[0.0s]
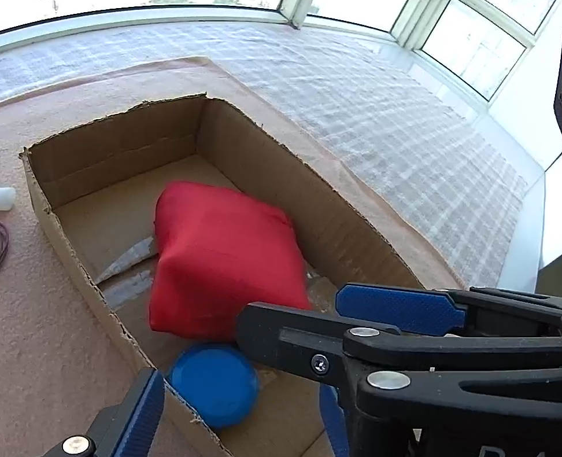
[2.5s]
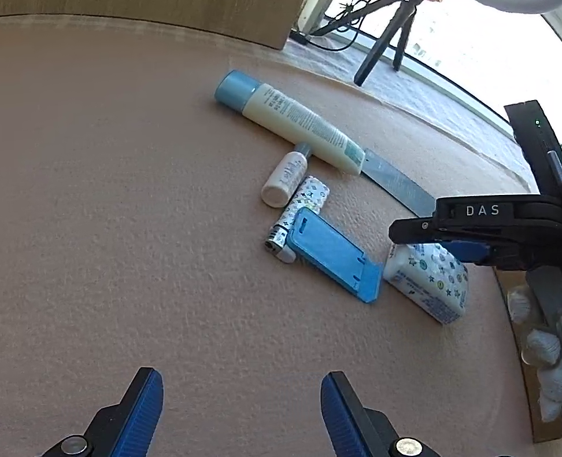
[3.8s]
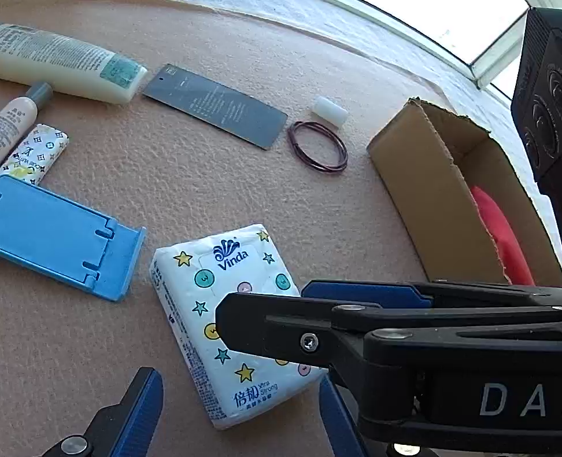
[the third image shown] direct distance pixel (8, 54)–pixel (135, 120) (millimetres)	96
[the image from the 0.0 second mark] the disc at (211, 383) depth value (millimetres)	173
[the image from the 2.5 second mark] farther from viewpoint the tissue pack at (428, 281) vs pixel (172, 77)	pixel (172, 77)
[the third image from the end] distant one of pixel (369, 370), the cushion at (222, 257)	cushion at (222, 257)
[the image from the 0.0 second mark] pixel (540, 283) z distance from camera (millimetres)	481
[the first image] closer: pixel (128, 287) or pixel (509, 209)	pixel (128, 287)
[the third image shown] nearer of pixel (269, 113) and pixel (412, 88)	pixel (269, 113)
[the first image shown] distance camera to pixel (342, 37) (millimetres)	931
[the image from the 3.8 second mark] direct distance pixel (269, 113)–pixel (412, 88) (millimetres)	312
